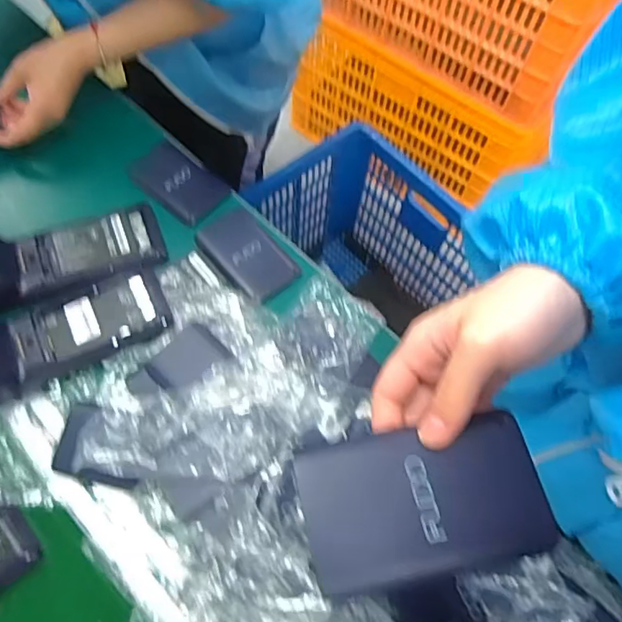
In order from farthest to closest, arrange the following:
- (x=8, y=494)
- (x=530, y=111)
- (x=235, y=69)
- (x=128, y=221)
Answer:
1. (x=530, y=111)
2. (x=235, y=69)
3. (x=128, y=221)
4. (x=8, y=494)

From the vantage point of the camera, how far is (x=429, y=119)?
4.182ft

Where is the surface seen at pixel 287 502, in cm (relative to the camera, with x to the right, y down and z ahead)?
(-1.9, 15.5, 43.4)

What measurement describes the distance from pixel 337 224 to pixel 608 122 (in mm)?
1073

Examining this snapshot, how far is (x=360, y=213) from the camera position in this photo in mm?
1318

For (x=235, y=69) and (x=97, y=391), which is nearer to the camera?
(x=97, y=391)

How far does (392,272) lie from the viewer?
135.0cm

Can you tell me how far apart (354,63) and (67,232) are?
37.15 inches

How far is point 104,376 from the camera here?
0.53 m

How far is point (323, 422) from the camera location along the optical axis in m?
0.50

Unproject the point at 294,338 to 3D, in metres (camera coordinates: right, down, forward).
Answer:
(-0.016, 0.028, 0.541)

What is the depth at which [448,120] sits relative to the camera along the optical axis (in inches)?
48.86

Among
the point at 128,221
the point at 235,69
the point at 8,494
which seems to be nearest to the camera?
the point at 8,494

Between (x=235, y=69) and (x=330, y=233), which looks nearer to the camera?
(x=235, y=69)

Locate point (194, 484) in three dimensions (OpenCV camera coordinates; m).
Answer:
(-0.098, 0.146, 0.450)

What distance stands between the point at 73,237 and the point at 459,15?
856 mm

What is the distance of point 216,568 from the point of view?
414 millimetres

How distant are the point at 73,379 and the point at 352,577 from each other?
0.38 meters

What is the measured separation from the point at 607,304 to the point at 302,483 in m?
0.16

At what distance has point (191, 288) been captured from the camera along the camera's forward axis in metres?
0.57

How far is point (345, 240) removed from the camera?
4.566ft

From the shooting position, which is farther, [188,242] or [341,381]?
[188,242]

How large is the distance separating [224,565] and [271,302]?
0.26m
